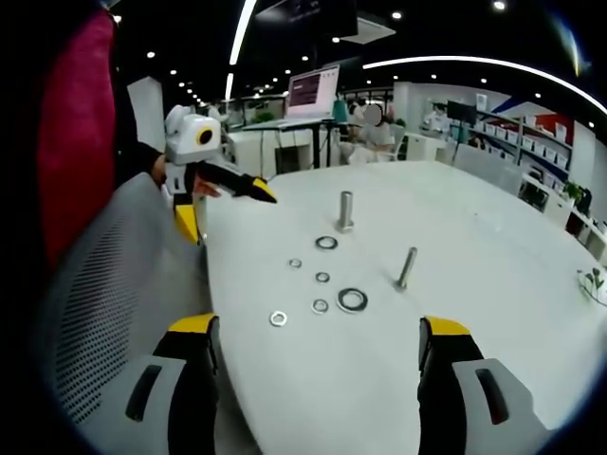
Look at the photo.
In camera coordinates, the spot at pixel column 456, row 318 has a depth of 17.8cm.
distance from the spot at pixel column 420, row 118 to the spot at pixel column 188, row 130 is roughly 541.8cm
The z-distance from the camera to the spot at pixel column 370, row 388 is 13.0cm.
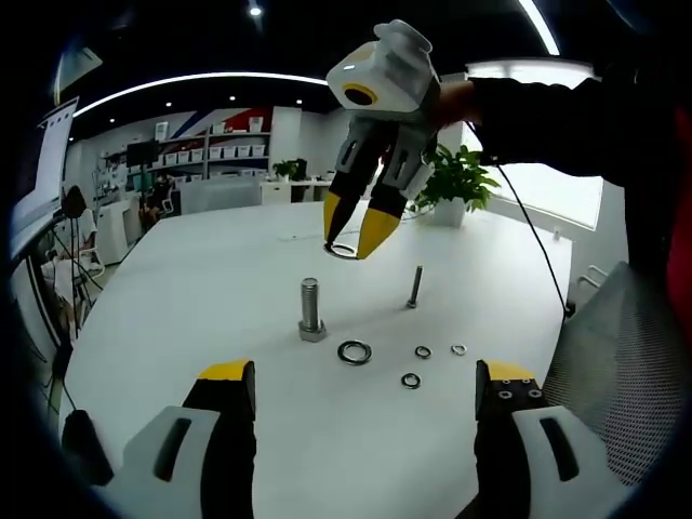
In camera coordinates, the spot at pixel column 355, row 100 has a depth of 14.5cm.
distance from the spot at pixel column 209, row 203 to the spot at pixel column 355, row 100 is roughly 113.1cm
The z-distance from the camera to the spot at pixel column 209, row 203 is 96.2cm.
